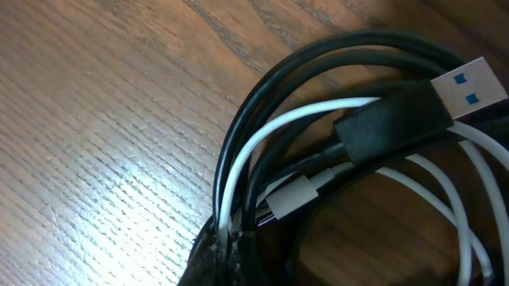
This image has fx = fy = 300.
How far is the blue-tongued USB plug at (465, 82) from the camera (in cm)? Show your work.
Real span ≈ 1.2 cm
Endpoints: (459, 67), (478, 109)
Span in pixels = √((478 − 459)² + (109 − 67)²) = 46 px
Depth = focal length × real span / span in pixels = 300 × 1.2 / 46 = 7.8 cm
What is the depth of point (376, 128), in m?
0.087
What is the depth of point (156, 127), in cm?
11.4
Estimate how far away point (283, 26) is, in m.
0.104
